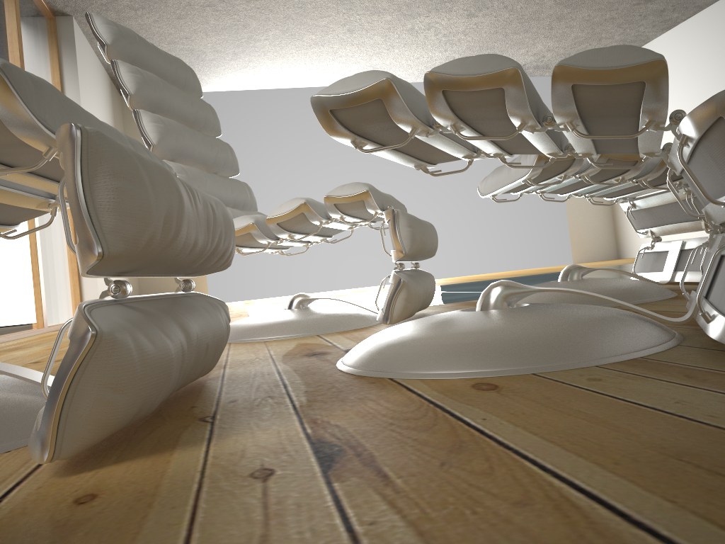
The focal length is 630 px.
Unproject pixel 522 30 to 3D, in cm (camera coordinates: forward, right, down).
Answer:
(638, 163, -227)

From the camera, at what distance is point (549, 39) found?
6739mm

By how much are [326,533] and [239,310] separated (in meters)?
3.89

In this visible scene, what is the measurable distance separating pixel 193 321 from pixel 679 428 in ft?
1.89

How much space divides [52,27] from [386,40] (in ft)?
9.86

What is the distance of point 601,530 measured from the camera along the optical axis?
0.32 meters

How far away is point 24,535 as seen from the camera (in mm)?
404

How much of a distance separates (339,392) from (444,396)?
154mm

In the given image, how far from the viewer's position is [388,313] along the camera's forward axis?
1.56 meters

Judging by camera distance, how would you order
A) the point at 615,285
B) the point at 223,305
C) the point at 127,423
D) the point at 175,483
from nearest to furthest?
1. the point at 175,483
2. the point at 127,423
3. the point at 223,305
4. the point at 615,285

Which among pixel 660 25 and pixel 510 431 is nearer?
pixel 510 431

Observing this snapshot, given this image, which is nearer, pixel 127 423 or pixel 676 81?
pixel 127 423

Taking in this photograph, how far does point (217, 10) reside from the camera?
5.19m

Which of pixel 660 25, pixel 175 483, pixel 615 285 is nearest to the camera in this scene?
pixel 175 483

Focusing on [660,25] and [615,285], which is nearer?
[615,285]

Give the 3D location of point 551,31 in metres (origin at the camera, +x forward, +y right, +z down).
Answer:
(6.51, 1.96, -2.30)

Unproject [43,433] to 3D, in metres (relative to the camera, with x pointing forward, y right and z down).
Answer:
(0.53, -0.27, 0.15)

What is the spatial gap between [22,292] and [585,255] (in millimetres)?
6576

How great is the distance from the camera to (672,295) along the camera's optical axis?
5.41 feet

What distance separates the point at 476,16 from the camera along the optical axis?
19.4 feet

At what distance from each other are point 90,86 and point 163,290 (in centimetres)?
246

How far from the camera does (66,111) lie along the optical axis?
0.66m

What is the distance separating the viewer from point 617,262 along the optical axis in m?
6.37
